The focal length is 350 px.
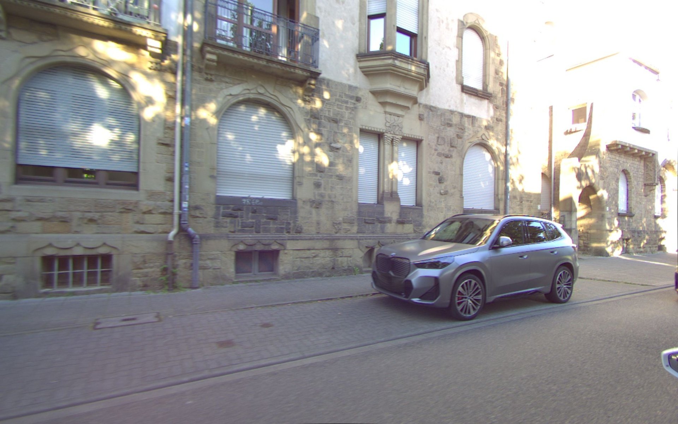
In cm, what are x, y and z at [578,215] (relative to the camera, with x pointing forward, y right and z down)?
(1654, 1126, 1)

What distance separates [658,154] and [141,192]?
2322 cm

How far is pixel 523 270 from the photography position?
20.0 feet

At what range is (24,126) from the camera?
586 cm

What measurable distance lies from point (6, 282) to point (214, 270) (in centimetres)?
317

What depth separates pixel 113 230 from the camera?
20.8 feet

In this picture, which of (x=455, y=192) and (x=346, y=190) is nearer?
(x=346, y=190)

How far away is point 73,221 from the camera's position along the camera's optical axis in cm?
606

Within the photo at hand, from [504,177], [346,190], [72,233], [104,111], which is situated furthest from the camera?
[504,177]

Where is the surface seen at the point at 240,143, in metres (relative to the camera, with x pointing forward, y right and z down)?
(7.71, -2.24, -1.51)

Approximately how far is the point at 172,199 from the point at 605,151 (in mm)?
18225

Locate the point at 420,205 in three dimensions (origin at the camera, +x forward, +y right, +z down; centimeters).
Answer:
(1016, 230, -26)

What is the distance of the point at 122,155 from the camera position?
658 cm

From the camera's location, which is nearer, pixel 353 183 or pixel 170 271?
pixel 170 271

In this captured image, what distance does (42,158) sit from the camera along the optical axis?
5.96 m

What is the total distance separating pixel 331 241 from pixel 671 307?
6.72m

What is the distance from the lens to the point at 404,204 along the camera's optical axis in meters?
9.86

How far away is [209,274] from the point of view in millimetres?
7118

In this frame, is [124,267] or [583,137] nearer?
[124,267]

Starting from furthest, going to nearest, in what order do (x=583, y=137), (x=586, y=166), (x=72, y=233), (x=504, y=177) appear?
(x=583, y=137)
(x=586, y=166)
(x=504, y=177)
(x=72, y=233)

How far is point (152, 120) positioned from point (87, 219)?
2080 mm

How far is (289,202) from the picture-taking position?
319 inches

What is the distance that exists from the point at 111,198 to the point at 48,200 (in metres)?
0.88
